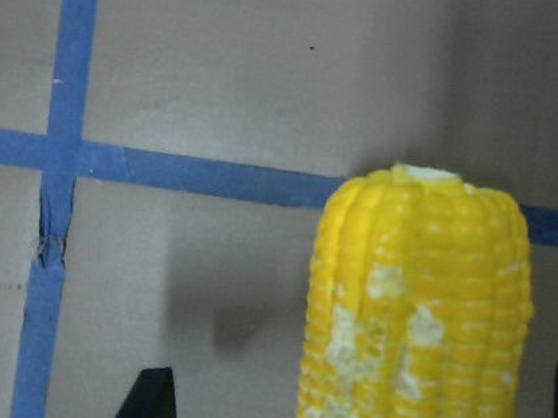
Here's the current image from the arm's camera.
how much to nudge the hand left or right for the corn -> Right by 0.9 centimeters.
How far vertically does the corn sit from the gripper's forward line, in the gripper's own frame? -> Up by 3.3 centimeters.
